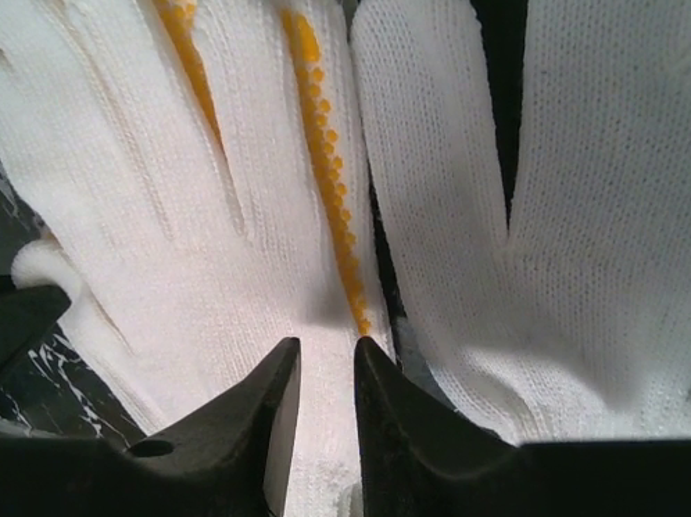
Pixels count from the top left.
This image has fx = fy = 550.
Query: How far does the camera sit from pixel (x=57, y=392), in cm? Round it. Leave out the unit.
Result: 29
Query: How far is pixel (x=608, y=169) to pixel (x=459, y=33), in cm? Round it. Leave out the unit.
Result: 4
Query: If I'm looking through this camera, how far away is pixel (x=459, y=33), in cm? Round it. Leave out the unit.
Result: 11
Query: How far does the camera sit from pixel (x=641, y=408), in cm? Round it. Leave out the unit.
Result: 13
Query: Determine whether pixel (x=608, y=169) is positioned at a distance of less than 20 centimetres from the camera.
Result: yes
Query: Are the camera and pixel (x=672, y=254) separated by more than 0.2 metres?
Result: no
